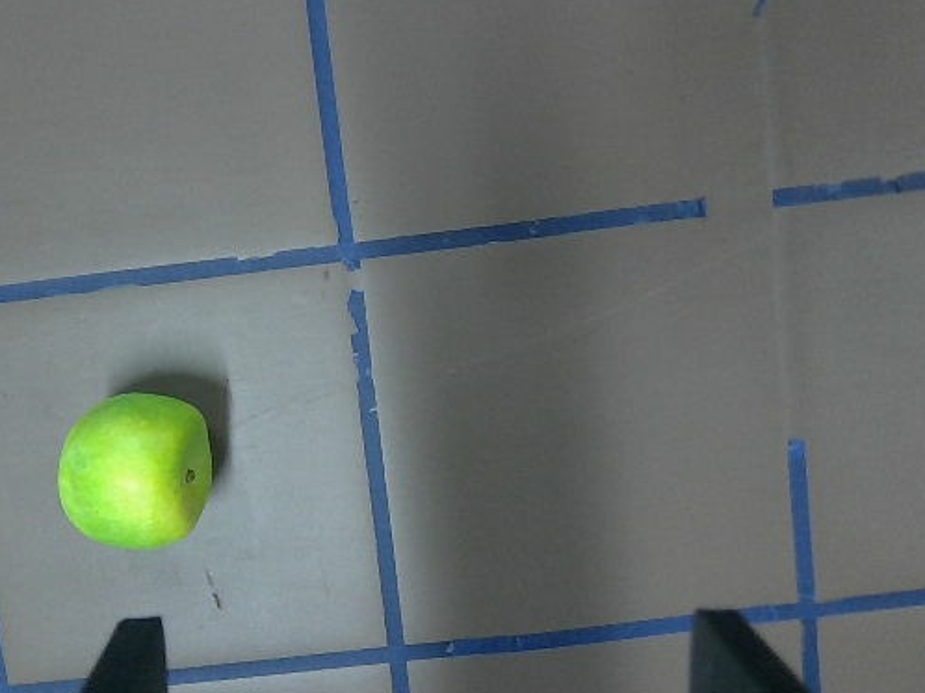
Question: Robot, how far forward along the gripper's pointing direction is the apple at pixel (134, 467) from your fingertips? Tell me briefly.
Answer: The apple at pixel (134, 467) is 26.3 cm ahead.

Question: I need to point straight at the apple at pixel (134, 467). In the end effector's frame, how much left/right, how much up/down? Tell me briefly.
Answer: The gripper should go 12.4 cm left and 4.4 cm down.

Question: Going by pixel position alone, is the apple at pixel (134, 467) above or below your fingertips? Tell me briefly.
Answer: In the shot, the apple at pixel (134, 467) is above the fingertips.

